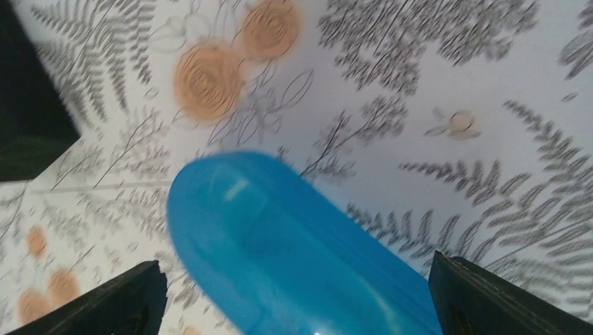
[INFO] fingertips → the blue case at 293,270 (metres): 0.043
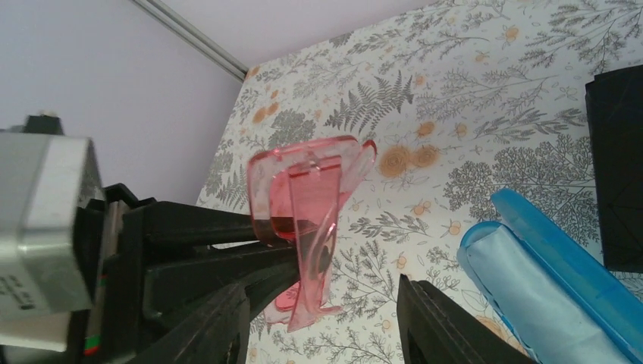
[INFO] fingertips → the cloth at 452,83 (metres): 0.390
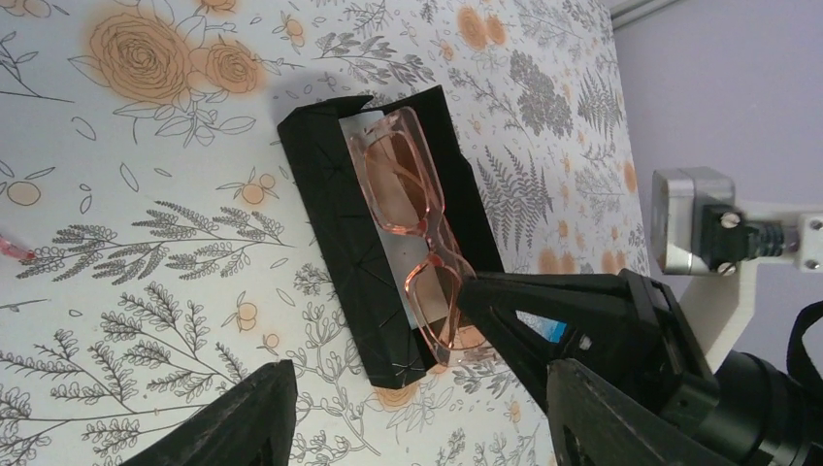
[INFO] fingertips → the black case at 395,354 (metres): 0.140
